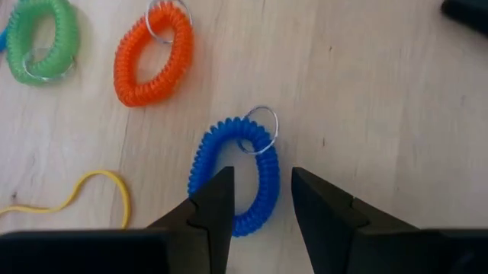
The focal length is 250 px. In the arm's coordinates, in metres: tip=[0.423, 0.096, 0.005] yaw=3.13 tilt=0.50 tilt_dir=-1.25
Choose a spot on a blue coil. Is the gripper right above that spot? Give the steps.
Blue coil: pixel (236, 129)
Going straight down, the gripper lands at: (268, 177)
Error right in the image ≈ -0.015 m
Error up in the image ≈ 0.023 m
Image right, in the arm's axes = (cos(yaw), sin(yaw)) = (cos(3.13), sin(3.13)) = (-1.000, 0.012)
Image up, in the arm's axes = (-sin(yaw), cos(yaw)) = (-0.012, -1.000)
Move = error right * image right + error up * image up = -0.015 * (-1.000, 0.012) + 0.023 * (-0.012, -1.000) = (0.015, -0.023) m
Goal = tip + move = (0.423, 0.096) + (0.015, -0.023) = (0.438, 0.073) m
Distance to move = sqrt(0.015^2 + (-0.023)^2) = 0.027 m
Lined up (within 0.02 m)? 0.027 >= 0.02, so no
